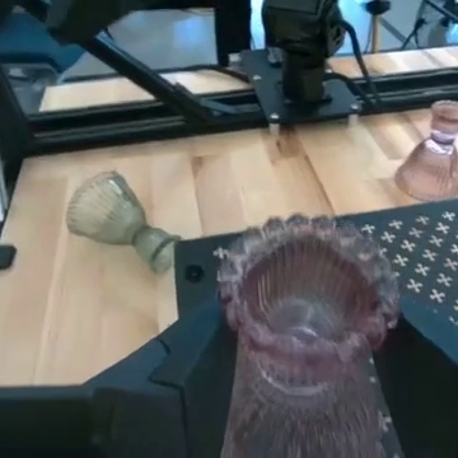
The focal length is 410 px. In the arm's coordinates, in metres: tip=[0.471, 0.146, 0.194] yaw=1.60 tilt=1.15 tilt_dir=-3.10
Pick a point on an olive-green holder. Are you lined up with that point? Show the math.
Olive-green holder: pixel (118, 218)
Spot straight below the gripper: (306, 300)
Offset right in the picture: about -0.150 m
Offset up in the picture: about 0.208 m
Picture right, in the arm's axes = (cos(yaw), sin(yaw)) = (cos(1.60), sin(1.60)) = (-0.029, 1.000)
Picture up, in the arm's axes = (-sin(yaw), cos(yaw)) = (-1.000, -0.029)
Move = offset right * picture right + offset up * picture up = -0.150 * (-0.029, 1.000) + 0.208 * (-1.000, -0.029) = (-0.204, -0.156) m
Target = tip + move = (0.471, 0.146) + (-0.204, -0.156) = (0.267, -0.010) m
Length of the move = sqrt((-0.204)^2 + (-0.156)^2) = 0.257 m
Lined up (within 0.02 m)? 0.257 >= 0.02, so no
